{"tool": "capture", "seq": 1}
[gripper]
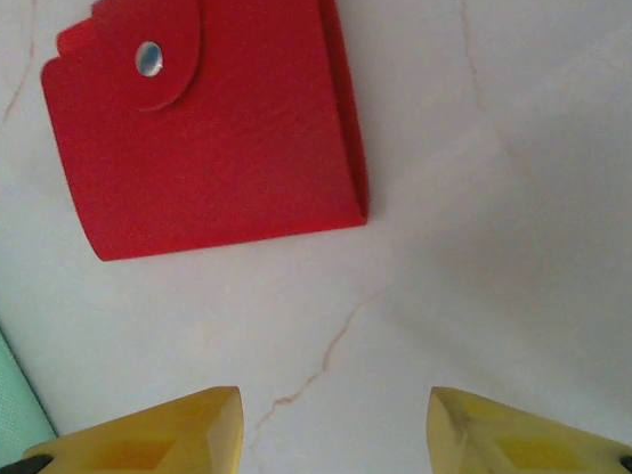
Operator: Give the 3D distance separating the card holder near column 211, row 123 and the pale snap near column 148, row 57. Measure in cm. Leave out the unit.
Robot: 2.9
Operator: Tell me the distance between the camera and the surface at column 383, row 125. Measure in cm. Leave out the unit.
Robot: 12.4
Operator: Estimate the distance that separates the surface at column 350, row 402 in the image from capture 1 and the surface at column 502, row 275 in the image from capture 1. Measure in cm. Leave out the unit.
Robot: 6.3
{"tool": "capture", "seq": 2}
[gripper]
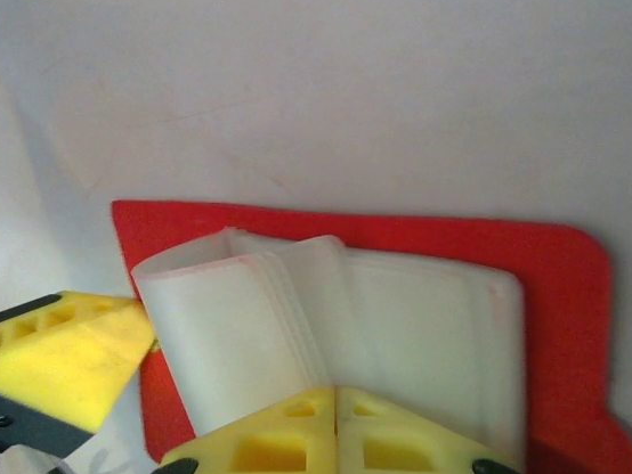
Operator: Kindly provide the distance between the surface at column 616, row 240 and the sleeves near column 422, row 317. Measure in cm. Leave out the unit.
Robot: 3.4
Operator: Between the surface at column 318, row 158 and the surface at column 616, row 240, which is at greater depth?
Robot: surface at column 318, row 158
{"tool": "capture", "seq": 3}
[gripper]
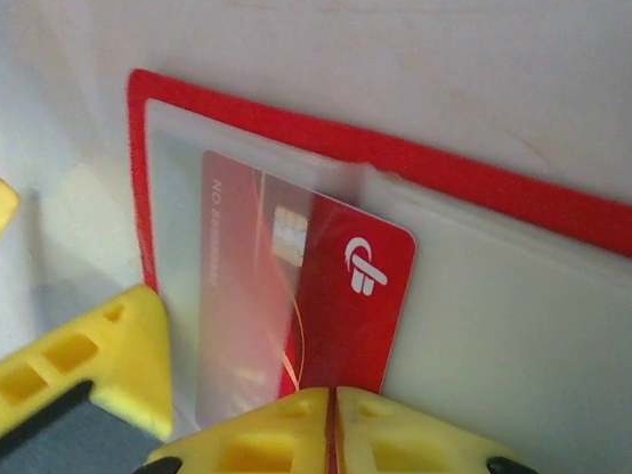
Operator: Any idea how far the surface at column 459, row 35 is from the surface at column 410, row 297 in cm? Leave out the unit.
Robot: 4.6
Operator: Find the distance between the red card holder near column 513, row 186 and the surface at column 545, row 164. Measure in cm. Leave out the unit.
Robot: 0.5
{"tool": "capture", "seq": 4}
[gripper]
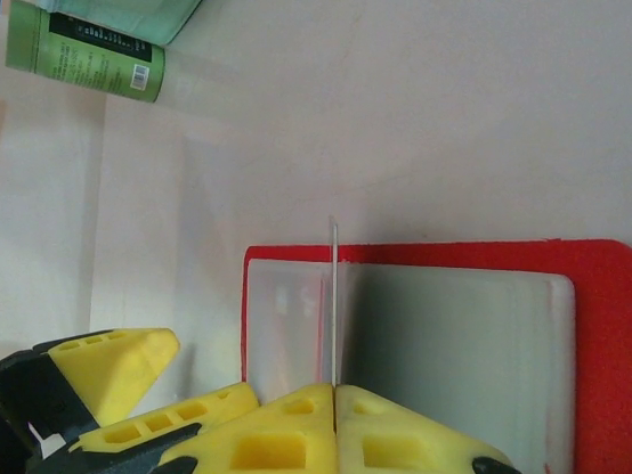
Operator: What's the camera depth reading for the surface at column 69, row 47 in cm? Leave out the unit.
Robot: 33.8
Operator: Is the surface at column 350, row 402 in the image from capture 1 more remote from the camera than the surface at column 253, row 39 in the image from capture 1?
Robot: Yes.
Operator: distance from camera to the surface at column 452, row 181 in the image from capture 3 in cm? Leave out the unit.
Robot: 7.4
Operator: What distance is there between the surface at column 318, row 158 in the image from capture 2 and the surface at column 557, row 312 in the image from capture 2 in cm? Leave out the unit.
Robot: 5.2
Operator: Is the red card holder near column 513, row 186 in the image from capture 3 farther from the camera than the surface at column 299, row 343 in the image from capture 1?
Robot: No.
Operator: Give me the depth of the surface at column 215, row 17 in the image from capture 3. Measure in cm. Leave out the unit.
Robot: 10.1
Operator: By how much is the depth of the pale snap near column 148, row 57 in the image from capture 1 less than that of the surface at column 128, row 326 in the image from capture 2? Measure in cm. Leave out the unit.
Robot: 2.7
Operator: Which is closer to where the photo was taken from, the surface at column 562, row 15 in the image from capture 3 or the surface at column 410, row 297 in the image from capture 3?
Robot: surface at column 562, row 15 in the image from capture 3
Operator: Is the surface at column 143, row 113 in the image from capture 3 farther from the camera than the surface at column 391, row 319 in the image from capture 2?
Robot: Yes.
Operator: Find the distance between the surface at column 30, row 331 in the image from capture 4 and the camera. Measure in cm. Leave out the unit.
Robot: 58.6
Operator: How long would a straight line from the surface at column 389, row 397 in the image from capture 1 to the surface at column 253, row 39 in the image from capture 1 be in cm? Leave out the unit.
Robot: 11.0
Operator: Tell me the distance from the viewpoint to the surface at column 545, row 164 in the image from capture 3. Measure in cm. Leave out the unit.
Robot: 6.5
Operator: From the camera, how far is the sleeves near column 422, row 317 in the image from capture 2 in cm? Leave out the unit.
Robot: 8.2
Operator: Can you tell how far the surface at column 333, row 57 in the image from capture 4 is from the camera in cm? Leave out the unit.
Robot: 17.2
